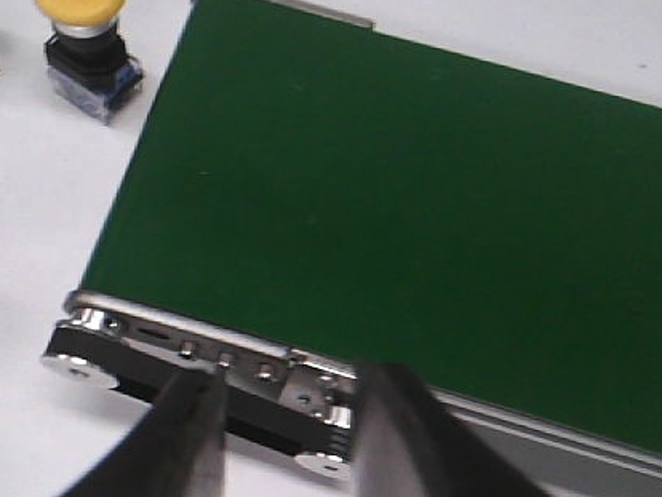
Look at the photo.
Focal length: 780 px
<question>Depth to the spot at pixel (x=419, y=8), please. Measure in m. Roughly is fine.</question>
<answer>It's about 0.44 m away.</answer>
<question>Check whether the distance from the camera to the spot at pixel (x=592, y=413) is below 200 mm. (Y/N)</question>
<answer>N</answer>
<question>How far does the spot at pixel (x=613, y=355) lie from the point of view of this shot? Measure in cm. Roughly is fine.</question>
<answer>About 29 cm.</answer>
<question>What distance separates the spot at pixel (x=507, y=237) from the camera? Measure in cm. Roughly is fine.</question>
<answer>It's 30 cm away.</answer>
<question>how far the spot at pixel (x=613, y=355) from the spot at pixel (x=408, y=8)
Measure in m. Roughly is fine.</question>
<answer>Best guess: 0.23 m.</answer>
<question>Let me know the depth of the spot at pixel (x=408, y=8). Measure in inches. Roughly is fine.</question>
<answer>It's about 17 in away.</answer>
